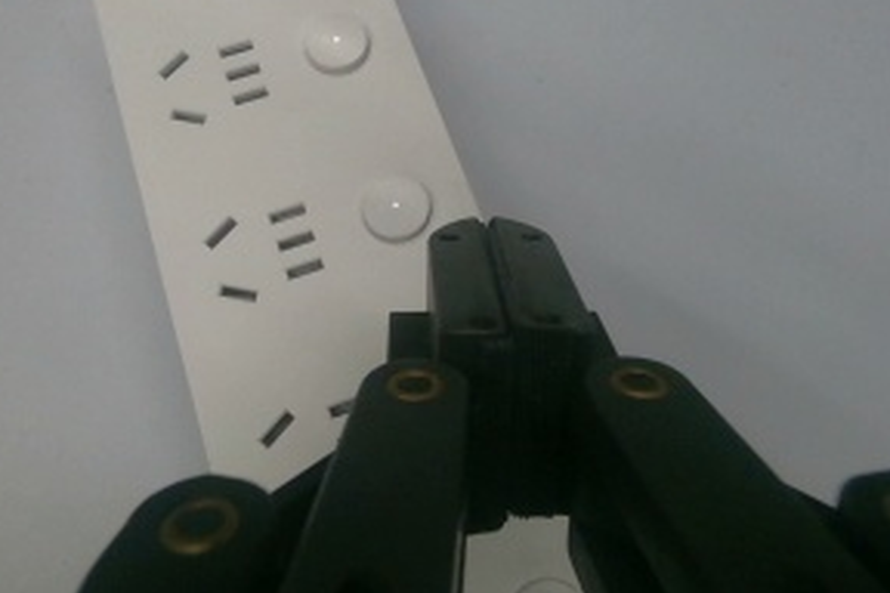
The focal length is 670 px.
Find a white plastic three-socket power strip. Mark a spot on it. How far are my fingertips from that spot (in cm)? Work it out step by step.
Where the fingertips would meet: pixel (463, 270), depth: about 11.2 cm
White plastic three-socket power strip: pixel (298, 168), depth: about 14.3 cm
Ahead = object depth - fingertip depth = 14.3 - 11.2 = 3.1 cm
Right of the fingertips: about -3.2 cm
Down from the fingertips: about -2.0 cm
Total distance = sqrt(ahead^2 + right^2 + down^2) = sqrt(3.1^2 + (-3.2)^2 + (-2.0)^2) = 4.9 cm
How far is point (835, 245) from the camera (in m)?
0.175
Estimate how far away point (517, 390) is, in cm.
7.7
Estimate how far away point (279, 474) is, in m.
0.124
